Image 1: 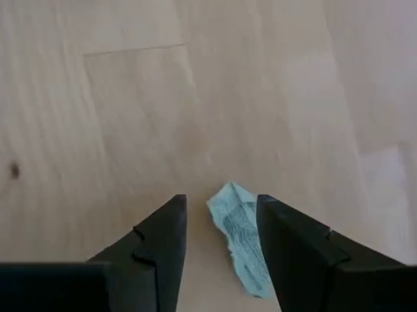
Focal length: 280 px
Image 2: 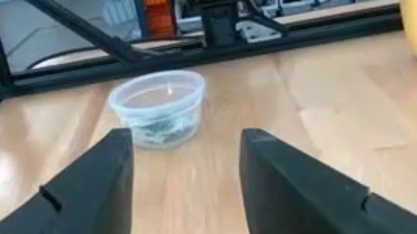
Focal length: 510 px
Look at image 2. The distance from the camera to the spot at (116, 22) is 107.4 inches.
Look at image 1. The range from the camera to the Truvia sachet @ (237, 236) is 5.2 inches.
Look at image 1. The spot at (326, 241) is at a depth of 2.7 inches.
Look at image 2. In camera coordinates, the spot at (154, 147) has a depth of 21.2 inches.
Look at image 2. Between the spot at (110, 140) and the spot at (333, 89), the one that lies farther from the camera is the spot at (333, 89).
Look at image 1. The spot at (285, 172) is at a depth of 5.9 inches.
